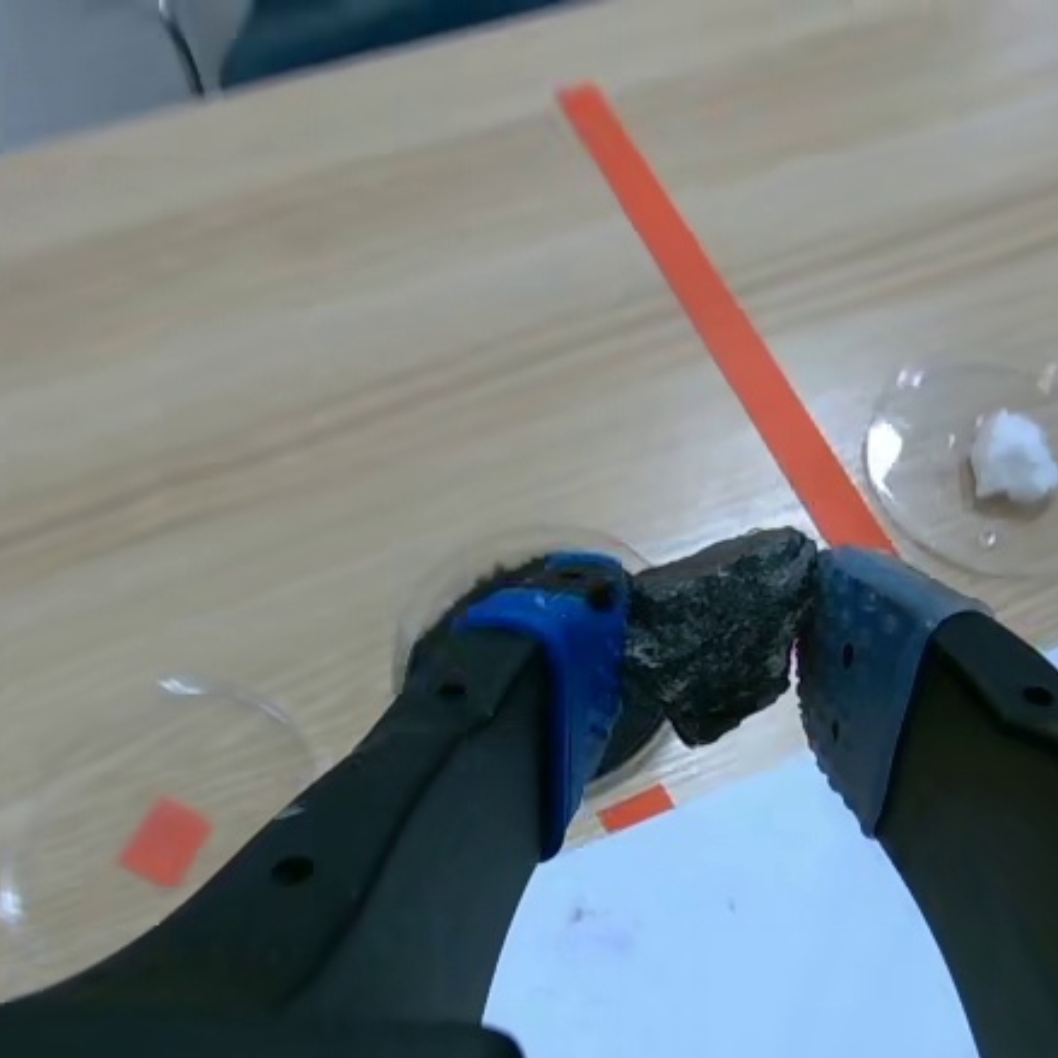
With 12 o'clock as straight ahead, which is closer to the direction of the dark mineral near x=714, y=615 for a viewer in front of the camera looking back at it: 9 o'clock or 3 o'clock?
A: 3 o'clock
B: 9 o'clock
B
Scanning the photo from its left edge to its right, does the centre come before or after the dark mineral?
A: after
B: before
B
